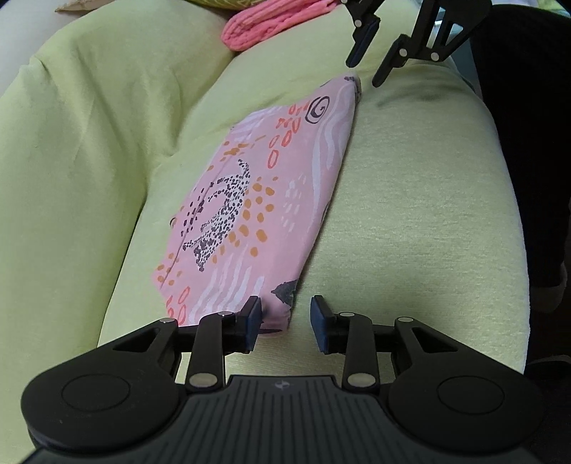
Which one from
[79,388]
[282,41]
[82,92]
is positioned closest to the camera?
[79,388]

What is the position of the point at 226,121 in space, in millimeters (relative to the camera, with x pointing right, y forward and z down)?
(-130, 560, -274)

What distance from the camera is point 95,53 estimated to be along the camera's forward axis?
0.423m

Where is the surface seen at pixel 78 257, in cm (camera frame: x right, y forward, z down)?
(-45.5, 46.4, 3.7)

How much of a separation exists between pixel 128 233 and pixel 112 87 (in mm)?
386

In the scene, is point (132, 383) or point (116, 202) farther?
point (116, 202)

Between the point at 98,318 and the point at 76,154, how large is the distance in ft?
1.261

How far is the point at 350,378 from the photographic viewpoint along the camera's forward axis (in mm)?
62

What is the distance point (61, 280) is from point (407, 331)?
24.75 inches

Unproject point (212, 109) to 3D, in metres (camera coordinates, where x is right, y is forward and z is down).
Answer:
(-0.195, 0.649, -0.357)

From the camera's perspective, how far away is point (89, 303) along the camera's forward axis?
1.574 feet

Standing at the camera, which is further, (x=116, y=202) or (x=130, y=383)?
(x=116, y=202)

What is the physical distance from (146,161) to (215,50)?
0.457 meters

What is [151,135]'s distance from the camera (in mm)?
633

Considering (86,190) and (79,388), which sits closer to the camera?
(79,388)

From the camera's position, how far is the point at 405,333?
0.084 meters

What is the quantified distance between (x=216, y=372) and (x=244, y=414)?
0.061ft

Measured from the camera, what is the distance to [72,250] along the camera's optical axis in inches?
17.89

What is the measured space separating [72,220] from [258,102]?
48.6cm

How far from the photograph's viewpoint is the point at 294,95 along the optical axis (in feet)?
1.452

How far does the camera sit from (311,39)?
1.721 feet

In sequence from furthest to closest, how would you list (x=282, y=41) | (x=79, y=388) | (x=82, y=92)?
1. (x=282, y=41)
2. (x=82, y=92)
3. (x=79, y=388)

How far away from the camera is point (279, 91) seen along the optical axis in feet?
1.590
